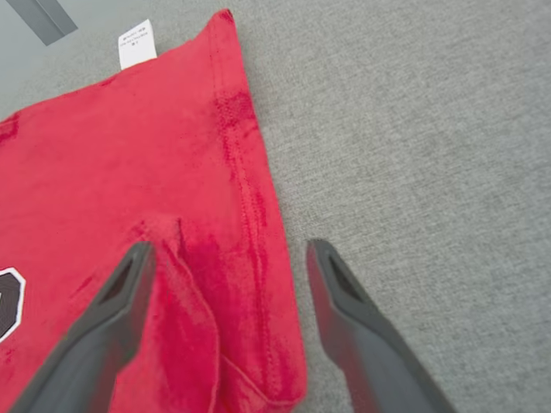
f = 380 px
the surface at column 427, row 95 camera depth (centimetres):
18.0
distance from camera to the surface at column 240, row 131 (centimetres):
19.3
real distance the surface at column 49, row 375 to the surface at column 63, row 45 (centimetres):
39.1
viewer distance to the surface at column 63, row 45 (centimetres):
35.6
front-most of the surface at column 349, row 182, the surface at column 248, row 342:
surface at column 248, row 342
